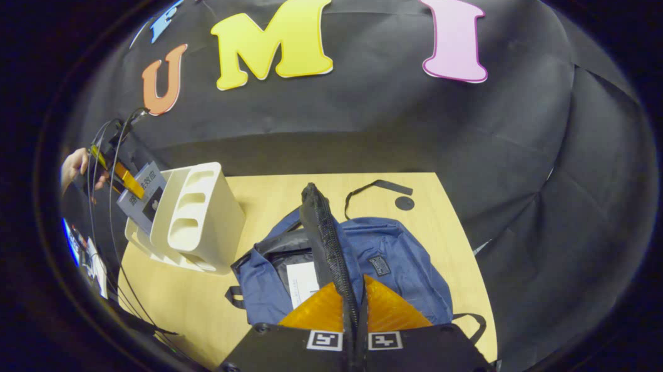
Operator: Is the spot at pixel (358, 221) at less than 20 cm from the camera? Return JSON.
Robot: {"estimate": false}
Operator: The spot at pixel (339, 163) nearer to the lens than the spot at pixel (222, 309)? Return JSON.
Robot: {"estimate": false}
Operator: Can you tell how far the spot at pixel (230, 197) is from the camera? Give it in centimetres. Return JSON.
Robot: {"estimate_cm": 50.1}
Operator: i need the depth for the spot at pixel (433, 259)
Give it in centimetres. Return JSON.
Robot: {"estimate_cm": 40.8}
